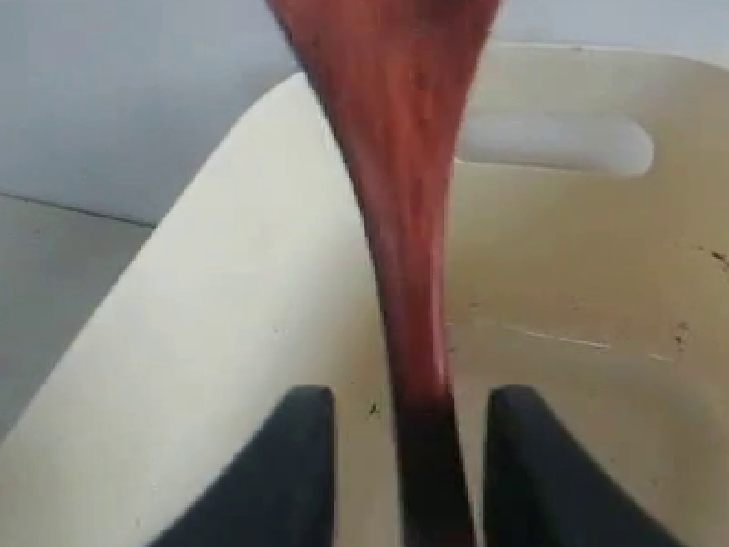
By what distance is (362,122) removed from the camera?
3.83 inches

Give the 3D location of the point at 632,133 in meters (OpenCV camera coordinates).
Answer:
(0.091, -0.048, 0.301)

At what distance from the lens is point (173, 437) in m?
0.276

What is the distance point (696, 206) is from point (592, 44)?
6.5 centimetres

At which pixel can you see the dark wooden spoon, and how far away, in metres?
(390, 72), 0.097 metres

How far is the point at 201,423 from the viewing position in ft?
0.940

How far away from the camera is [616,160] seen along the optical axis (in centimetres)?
31.2

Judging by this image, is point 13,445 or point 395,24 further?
point 13,445

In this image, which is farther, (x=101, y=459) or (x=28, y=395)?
(x=28, y=395)

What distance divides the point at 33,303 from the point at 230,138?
22.6 cm

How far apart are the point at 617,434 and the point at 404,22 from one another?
0.275 m

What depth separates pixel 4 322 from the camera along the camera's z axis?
46.8cm

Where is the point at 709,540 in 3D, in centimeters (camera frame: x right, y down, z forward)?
(11.6, 8.9, 30.8)

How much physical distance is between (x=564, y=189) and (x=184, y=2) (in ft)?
0.550

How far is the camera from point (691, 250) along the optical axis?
0.316m

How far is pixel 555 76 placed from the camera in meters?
0.292

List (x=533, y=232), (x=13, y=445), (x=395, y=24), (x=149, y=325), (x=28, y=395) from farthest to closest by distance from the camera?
(x=28, y=395), (x=533, y=232), (x=149, y=325), (x=13, y=445), (x=395, y=24)

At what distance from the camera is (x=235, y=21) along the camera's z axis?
0.353 metres
